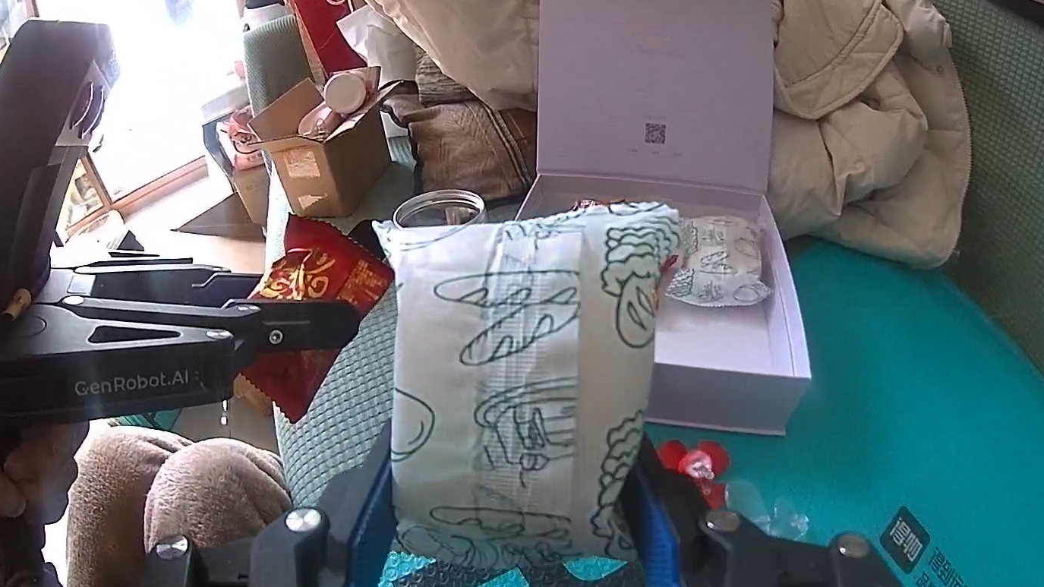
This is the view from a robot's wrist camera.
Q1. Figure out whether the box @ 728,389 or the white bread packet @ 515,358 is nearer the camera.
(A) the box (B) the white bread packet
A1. B

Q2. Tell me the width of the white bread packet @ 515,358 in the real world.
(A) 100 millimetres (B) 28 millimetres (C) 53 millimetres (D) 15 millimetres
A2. C

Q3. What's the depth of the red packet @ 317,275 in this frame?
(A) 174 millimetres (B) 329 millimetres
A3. A

